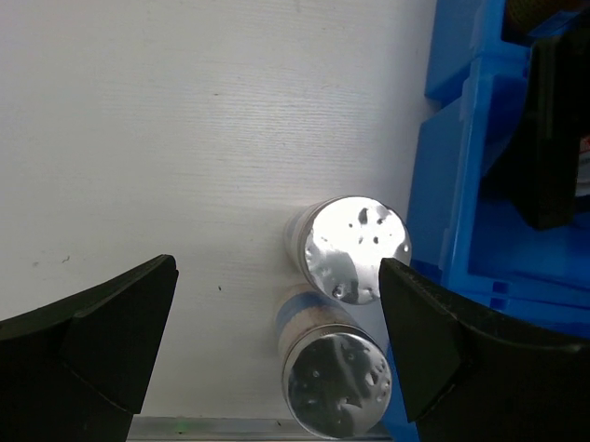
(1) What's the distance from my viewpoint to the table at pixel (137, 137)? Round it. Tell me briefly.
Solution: Estimated at 0.32 m.
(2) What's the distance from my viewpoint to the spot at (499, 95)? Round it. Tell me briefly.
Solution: Estimated at 0.26 m.
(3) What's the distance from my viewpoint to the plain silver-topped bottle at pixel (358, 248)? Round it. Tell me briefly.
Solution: Estimated at 0.19 m.
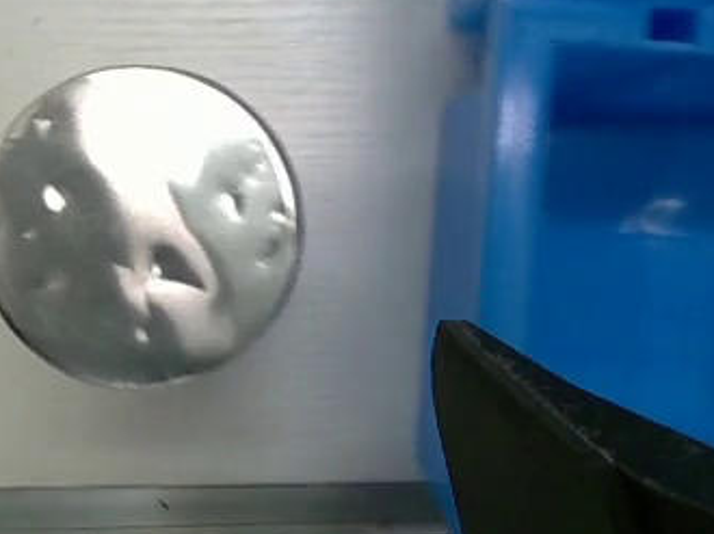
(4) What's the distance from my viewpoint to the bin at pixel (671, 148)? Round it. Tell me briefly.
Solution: Estimated at 0.31 m.
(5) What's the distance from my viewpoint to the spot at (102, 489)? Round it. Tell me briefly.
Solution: Estimated at 0.30 m.
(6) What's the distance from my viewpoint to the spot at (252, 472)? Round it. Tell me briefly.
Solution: Estimated at 0.30 m.
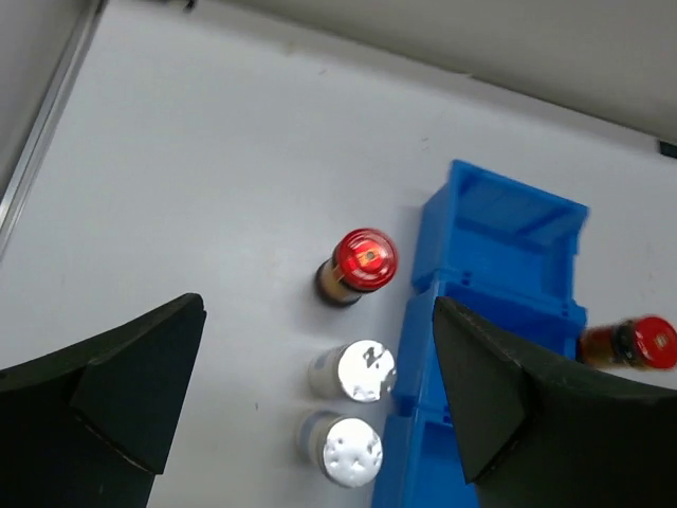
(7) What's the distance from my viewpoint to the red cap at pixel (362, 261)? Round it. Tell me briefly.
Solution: Estimated at 0.43 m.
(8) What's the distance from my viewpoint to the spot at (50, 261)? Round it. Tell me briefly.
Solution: Estimated at 0.48 m.
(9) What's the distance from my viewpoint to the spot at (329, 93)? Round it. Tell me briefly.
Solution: Estimated at 0.64 m.
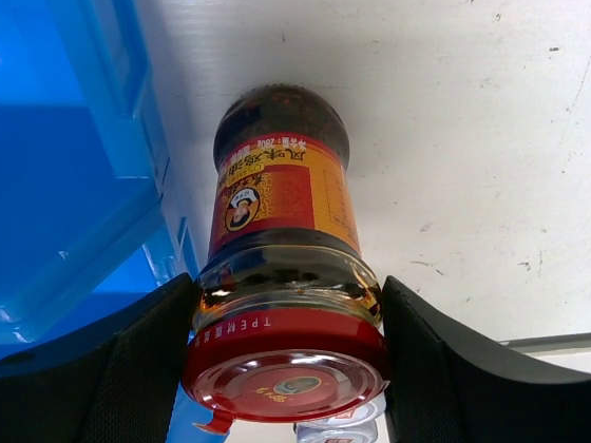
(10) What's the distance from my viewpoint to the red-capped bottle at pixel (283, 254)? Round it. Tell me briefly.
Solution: Estimated at 0.12 m.
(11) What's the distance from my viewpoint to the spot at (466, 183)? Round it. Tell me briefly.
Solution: Estimated at 0.25 m.
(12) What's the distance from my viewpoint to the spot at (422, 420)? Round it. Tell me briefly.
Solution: Estimated at 0.09 m.
